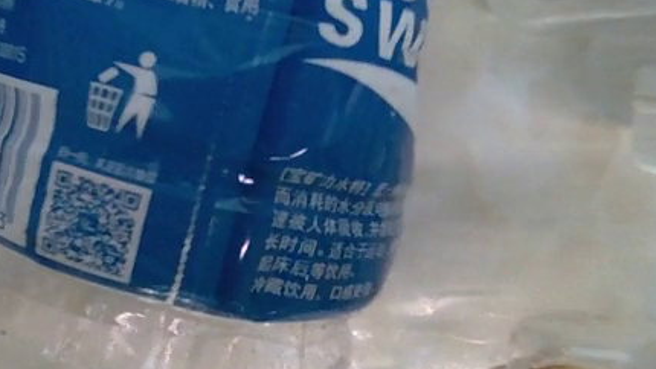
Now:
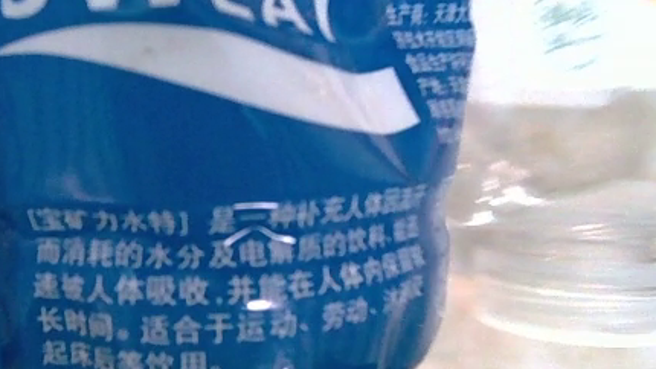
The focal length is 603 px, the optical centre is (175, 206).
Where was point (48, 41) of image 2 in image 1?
moved
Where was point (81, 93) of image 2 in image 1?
moved
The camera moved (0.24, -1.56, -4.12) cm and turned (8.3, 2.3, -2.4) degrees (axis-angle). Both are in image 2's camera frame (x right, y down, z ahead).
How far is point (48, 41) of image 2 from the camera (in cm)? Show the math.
Same point in image 1: it moved, so can't triangulate
Estimated depth ≈ 5.5 cm
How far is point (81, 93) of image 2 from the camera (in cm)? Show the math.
Same point in image 1: it moved, so can't triangulate
Estimated depth ≈ 5.4 cm
